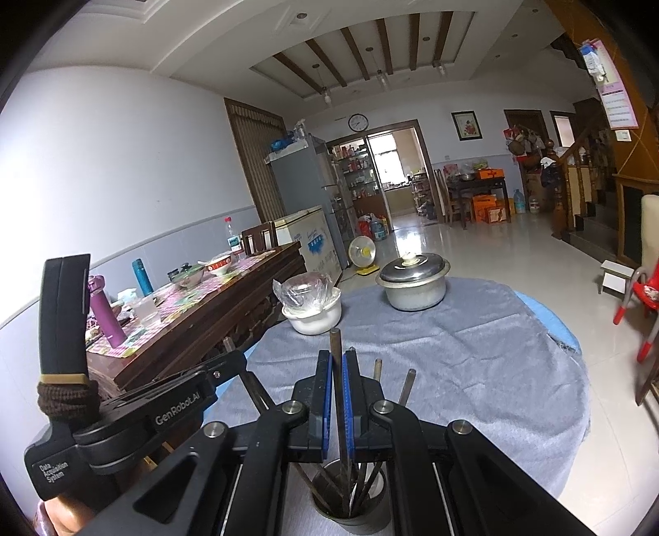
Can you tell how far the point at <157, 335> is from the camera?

49.7 centimetres

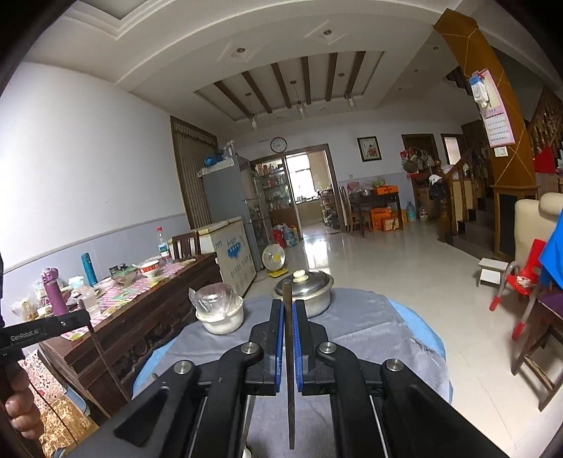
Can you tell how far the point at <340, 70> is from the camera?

235.7 centimetres

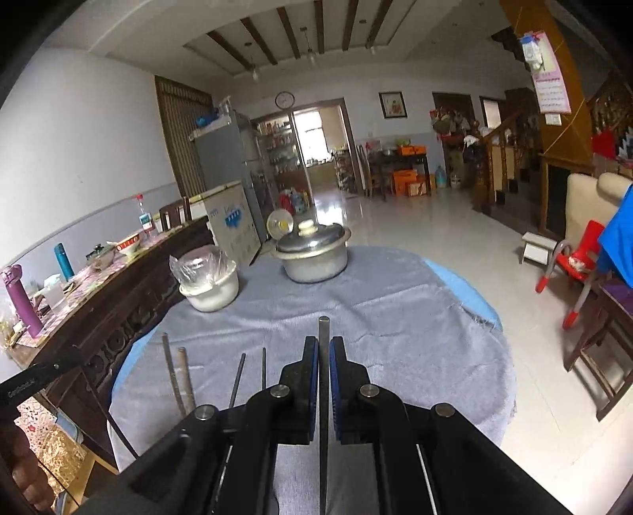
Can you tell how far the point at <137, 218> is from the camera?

160.3 centimetres

